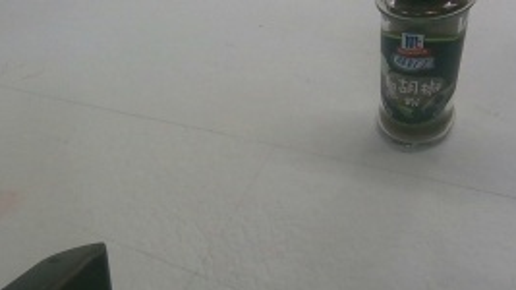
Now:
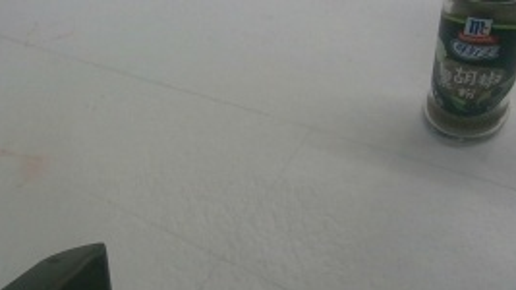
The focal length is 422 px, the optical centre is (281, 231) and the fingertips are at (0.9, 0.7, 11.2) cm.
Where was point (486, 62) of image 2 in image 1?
[424, 73]
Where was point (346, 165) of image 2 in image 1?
[309, 177]
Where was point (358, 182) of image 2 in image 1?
[321, 192]
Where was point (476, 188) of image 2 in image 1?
[430, 189]
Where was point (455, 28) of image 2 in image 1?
[394, 43]
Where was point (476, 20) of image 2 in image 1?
[410, 35]
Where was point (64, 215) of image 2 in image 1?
[40, 245]
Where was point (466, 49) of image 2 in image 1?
[406, 62]
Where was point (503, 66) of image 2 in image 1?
[441, 75]
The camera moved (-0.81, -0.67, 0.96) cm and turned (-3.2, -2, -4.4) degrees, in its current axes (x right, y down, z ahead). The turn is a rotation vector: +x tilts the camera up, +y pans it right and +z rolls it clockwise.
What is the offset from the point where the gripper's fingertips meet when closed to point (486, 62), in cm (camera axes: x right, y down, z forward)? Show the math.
Same point in image 1: (424, 73)
Lens distortion: small
Without the rotation = (424, 73) rotated by (3.2, 2, 4.4) degrees = (457, 56)
Disparity in x = 457 - 486 = -29 px
Pixels from centre = 457 - 281 = 176 px
Depth = (focal length * move right - pixels from centre * move ahead) / disparity = (422 * (-0.81) - 176 * 0.96) / (-29) = (-341.82 - 168.96) / (-29) = -510.78 / (-29) = 17.6 cm
Right of the camera = (x - centre x) * depth / focal length = (486 - 281) * 17.6 / 422 = 8.5 cm
Down from the camera = (y - centre y) * depth / focal length = (62 - 231) * 17.6 / 422 = -7.0 cm
Offset = (right, down, depth) - fingertips = (8.5, -7.0, 17.6) - (0.9, 0.7, 11.2) = (7.6, -7.7, 6.4) cm
Would closing now pinch that exact spot? no
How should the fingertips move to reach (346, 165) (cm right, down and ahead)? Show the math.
Same point in image 1: (309, 177)
Lens distortion: small
Without the rotation = (309, 177) rotated by (3.2, 2, 4.4) degrees = (329, 156)
Disparity in x = 329 - 346 = -17 px
Pixels from centre = 329 - 281 = 48 px
Depth = (focal length * move right - pixels from centre * move ahead) / disparity = (422 * (-0.81) - 48 * 0.96) / (-17) = (-341.82 - 46.08) / (-17) = -387.9 / (-17) = 22.8 cm
Right of the camera = (x - centre x) * depth / focal length = (346 - 281) * 22.8 / 422 = 3.5 cm
Down from the camera = (y - centre y) * depth / focal length = (165 - 231) * 22.8 / 422 = -3.6 cm
Offset = (right, down, depth) - fingertips = (3.5, -3.6, 22.8) - (0.9, 0.7, 11.2) = (2.6, -4.3, 11.6) cm
Would closing now pinch that exact spot? no
